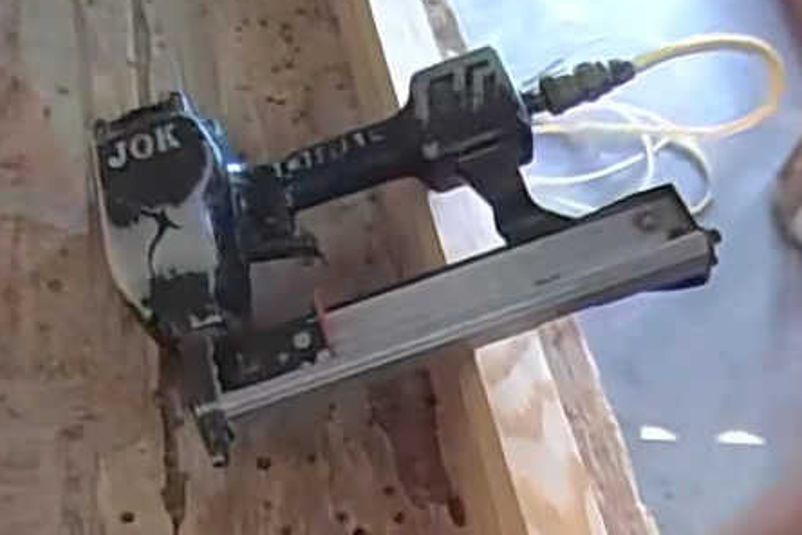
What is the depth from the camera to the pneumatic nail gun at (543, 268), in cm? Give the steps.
Edges: (108, 269), (635, 67)
Physical size across the view ≈ 31.1 cm
Size in the image = √((635 − 108)² + (269 − 67)²) = 564 px
Focal length ≈ 1010 px
Distance = focal length × physical size / size in the image = 1010 × 31.1 / 564 = 55.7 cm
